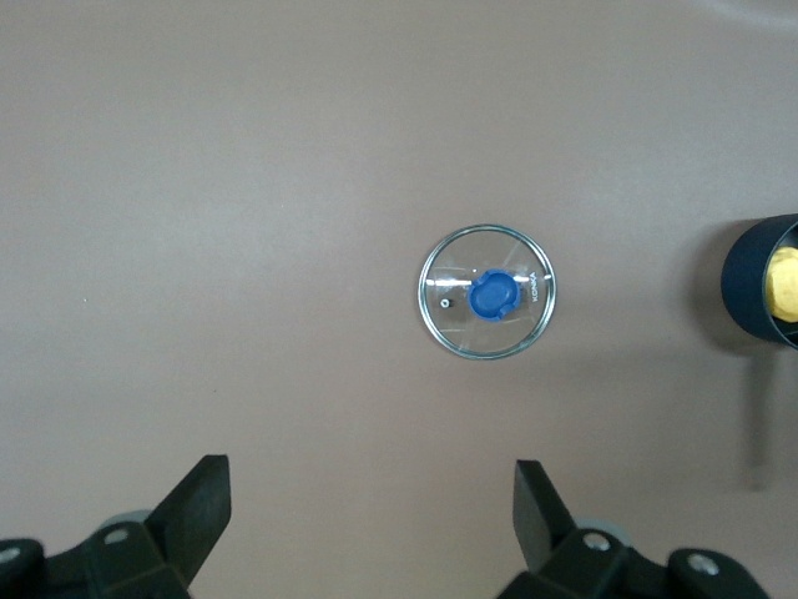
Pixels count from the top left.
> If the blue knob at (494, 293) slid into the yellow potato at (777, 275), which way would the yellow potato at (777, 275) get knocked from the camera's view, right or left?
right
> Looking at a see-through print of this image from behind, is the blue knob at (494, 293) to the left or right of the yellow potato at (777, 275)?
right
